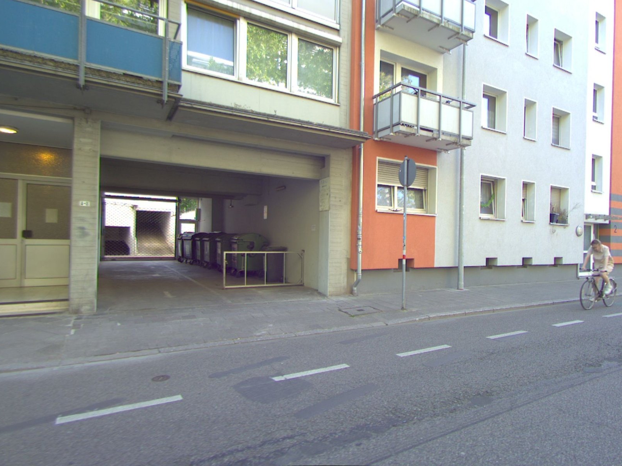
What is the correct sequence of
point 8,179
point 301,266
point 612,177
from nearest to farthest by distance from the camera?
point 8,179
point 301,266
point 612,177

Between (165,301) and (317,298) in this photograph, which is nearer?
(165,301)

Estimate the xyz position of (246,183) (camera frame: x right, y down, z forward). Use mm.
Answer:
(-2296, -1695, 13780)

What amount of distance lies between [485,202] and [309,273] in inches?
255

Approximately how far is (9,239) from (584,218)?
1856 centimetres

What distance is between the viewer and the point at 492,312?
8.17 meters

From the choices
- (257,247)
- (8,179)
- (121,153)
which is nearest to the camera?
(121,153)

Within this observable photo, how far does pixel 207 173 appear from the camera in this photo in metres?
13.2

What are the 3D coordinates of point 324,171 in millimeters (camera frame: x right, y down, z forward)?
(345, -1462, 9547)

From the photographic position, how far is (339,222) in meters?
9.51

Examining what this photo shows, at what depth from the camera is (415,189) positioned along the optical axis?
449 inches

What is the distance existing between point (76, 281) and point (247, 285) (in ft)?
13.8

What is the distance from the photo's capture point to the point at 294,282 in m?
10.9

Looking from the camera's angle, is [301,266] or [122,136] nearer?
[122,136]

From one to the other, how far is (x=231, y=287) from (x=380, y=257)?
12.9 feet

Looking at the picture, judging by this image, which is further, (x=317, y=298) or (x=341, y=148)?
(x=341, y=148)

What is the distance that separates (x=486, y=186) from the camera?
41.8ft

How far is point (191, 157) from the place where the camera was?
27.6 feet

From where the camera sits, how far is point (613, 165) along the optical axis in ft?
51.4

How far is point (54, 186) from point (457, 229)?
1032cm

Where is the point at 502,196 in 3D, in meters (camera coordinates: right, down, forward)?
(6.30, -1.16, 12.27)

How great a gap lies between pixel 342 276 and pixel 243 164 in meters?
3.54

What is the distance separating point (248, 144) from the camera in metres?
8.91
